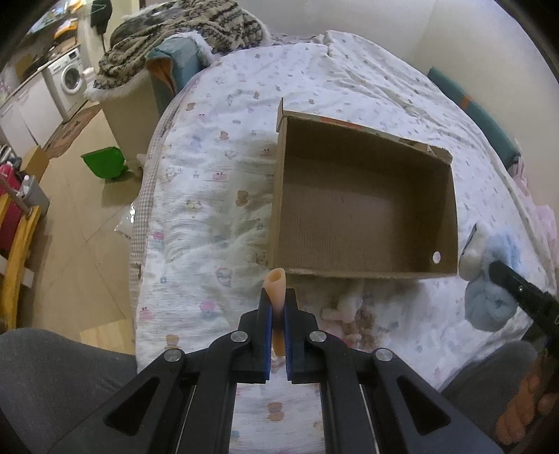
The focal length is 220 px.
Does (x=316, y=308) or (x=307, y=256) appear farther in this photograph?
(x=307, y=256)

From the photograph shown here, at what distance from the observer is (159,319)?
235 mm

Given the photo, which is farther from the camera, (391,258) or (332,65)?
(332,65)

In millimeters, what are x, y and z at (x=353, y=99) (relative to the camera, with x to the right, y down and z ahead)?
(253, -457, 575)

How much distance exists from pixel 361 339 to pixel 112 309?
922 mm

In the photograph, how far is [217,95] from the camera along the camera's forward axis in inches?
15.81

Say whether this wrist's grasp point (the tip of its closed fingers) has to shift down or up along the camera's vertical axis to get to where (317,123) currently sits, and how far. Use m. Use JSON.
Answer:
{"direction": "up", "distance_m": 0.175}

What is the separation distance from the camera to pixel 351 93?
0.605 metres

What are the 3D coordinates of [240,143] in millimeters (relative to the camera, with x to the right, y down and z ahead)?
(-73, -186, 394)

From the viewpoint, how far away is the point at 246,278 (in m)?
0.277

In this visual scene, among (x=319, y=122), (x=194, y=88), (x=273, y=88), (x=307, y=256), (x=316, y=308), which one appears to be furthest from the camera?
(x=273, y=88)

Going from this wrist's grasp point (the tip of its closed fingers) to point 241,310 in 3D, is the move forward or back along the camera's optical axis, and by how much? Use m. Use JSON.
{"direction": "forward", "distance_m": 0.129}

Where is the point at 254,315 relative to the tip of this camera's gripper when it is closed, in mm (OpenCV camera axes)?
(-9, 0, -40)

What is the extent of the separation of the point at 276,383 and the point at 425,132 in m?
0.884

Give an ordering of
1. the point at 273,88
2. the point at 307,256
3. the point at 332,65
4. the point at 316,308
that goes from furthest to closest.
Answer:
the point at 332,65 > the point at 273,88 > the point at 307,256 > the point at 316,308

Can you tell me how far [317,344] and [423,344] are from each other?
0.312 m

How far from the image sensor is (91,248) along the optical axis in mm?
757

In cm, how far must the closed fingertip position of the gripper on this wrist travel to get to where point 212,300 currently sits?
16.7

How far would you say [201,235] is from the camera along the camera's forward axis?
0.997ft

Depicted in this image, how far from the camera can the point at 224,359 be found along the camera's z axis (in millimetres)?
61

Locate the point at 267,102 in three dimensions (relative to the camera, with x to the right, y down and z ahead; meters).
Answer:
(-0.024, -0.358, 0.492)

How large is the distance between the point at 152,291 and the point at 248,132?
1.177 feet

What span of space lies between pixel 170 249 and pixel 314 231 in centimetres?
21.7

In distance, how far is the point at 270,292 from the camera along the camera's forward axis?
105 millimetres

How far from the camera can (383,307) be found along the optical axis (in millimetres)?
290

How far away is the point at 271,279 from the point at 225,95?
476 millimetres

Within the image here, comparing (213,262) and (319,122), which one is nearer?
(319,122)
